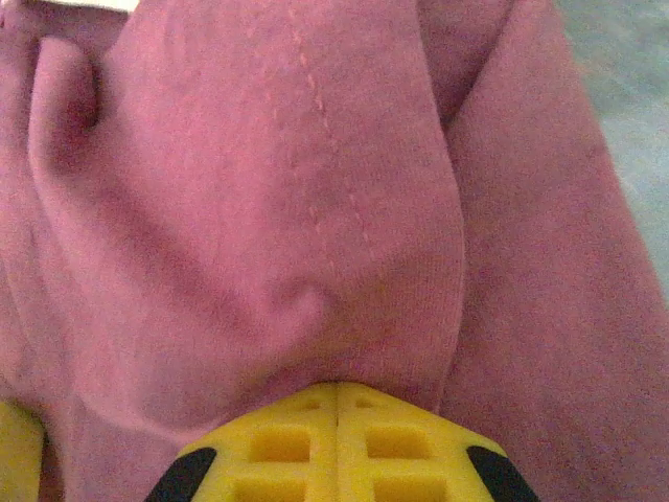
Operator: Now find how far pixel (249,65) is from pixel (586,41).
[1] 25.6 centimetres
[2] 10.5 centimetres
[3] 16.4 centimetres
[4] 6.7 centimetres
Robot: 4
Operator: Pixel (504,224) — depth?
[1] 21.3 centimetres
[2] 13.5 centimetres
[3] 8.6 centimetres
[4] 33.6 centimetres
Robot: 3
Operator: Which is farther out, pixel (248,316) or pixel (96,28)?
[1] pixel (248,316)
[2] pixel (96,28)
Robot: 2
